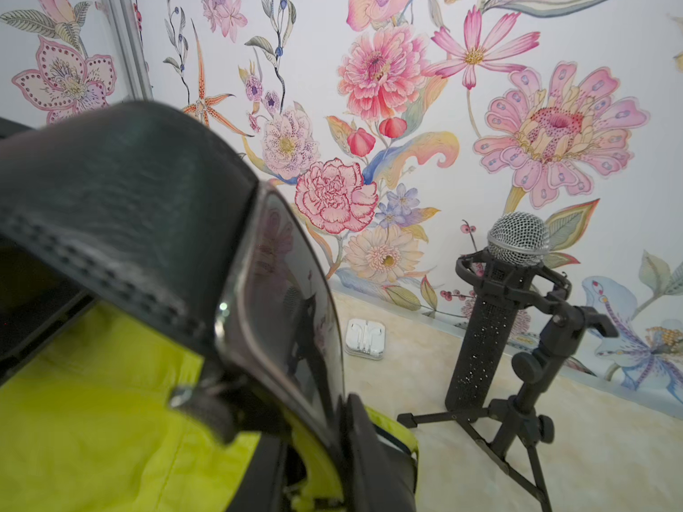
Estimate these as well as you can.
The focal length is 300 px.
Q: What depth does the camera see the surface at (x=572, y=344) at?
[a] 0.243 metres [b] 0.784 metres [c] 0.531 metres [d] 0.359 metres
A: a
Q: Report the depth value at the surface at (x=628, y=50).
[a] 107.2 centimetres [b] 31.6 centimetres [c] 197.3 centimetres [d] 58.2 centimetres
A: b
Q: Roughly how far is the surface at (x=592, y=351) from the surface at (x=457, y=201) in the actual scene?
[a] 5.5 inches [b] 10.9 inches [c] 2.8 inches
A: b
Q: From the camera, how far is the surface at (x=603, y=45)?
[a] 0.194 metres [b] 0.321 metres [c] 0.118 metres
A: b
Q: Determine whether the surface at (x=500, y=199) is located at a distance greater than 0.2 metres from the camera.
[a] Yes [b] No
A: a
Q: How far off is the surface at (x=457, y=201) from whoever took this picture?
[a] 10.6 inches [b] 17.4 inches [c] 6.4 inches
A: b
